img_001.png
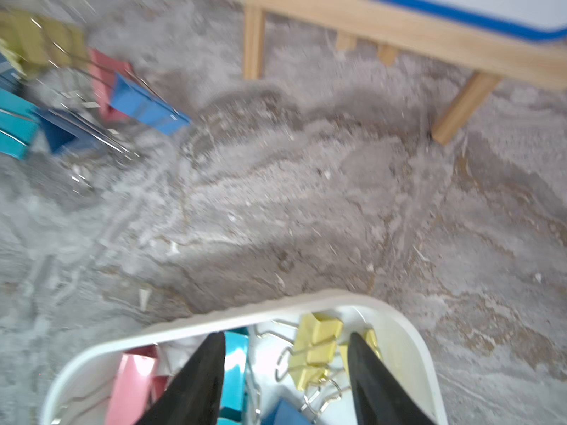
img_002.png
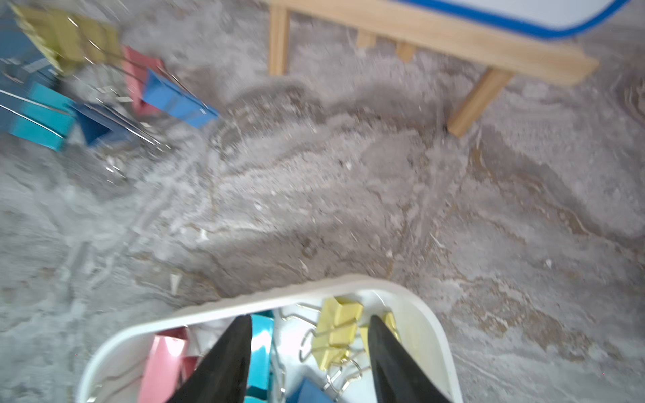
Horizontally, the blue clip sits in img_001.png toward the left.
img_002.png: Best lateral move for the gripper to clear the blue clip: right.
